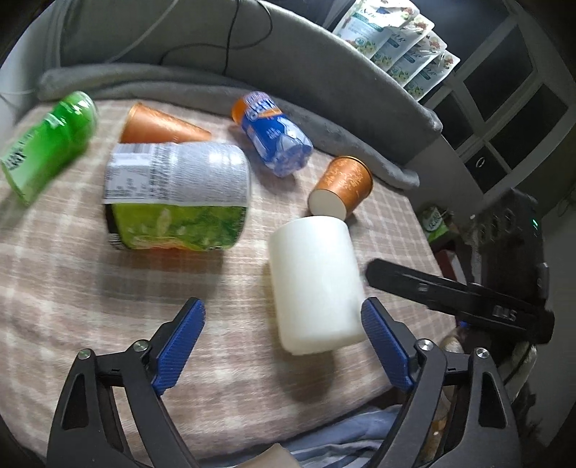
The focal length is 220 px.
(1) What depth does the camera see the point at (324, 119) at?
Solution: The point at (324, 119) sits about 35.3cm away.
(2) For this image, determine the depth of the spot at pixel (362, 153).
Solution: Depth: 39.4cm.
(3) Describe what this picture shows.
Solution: A robot gripper with black and blue fingers is held over a checked cloth scattered with cans, bottles and other cylindrical items, with a grey padded edge behind them.
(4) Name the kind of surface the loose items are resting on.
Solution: A beige checked cloth
(5) What is the true 3D distance from the large green-labelled jar at (176, 194) to the point at (324, 119)?
Solution: Best guess: 33.1cm.
(6) Taking depth into account, what's the distance between the spot at pixel (209, 359) and the white cup at (315, 284)?
Solution: I'd say 9.5cm.
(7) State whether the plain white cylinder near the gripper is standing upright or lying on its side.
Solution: The white cylinder is lying on its side.
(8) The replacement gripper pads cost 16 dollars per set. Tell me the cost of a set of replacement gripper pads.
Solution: A set of replacement gripper pads costs 16 dollars.
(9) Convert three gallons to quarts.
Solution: 12 quarts
